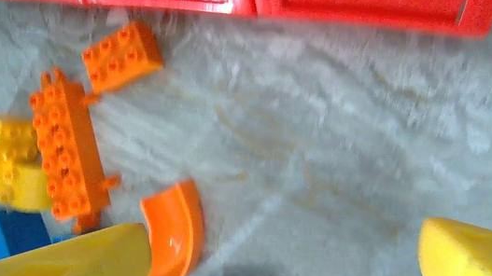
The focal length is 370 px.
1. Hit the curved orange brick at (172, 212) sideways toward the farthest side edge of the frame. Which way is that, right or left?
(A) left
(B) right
B
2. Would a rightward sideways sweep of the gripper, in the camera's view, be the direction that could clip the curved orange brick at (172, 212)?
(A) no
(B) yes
A
